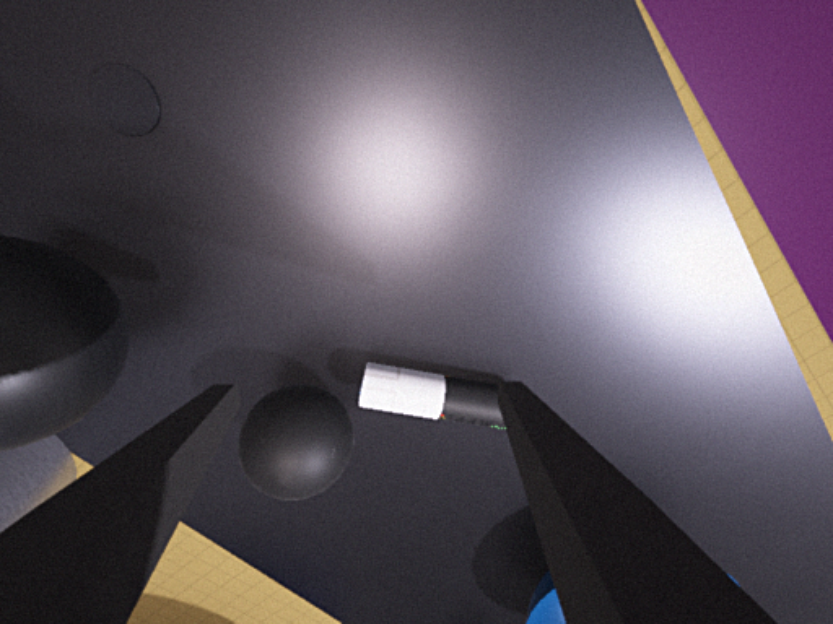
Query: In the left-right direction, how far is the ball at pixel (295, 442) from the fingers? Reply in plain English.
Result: The lateral offset of the ball at pixel (295, 442) from the gripper fingertips is 0.029 meters to the left.
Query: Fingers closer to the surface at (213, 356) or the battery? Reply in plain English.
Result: For the battery versus the surface at (213, 356), the item nearer the tool tip is the battery.
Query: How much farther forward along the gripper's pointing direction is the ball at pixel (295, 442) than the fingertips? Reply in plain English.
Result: Only counting the approach direction, the ball at pixel (295, 442) is forward of the fingertip plane by 0.015 meters.
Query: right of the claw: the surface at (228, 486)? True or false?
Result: False.
